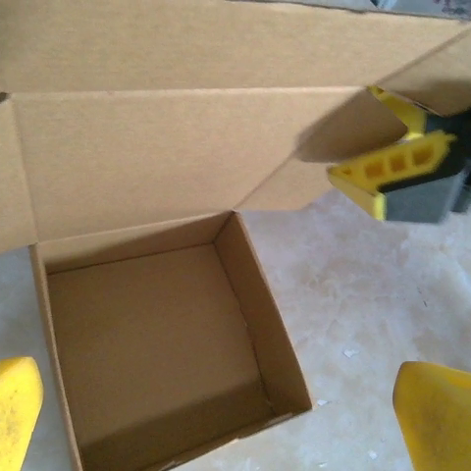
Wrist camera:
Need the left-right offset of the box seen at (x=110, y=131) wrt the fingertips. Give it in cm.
left: 4.1
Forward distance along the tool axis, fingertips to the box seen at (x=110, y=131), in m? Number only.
0.079
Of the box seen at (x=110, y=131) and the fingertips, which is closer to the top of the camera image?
the box seen at (x=110, y=131)
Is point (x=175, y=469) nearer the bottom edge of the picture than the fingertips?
yes
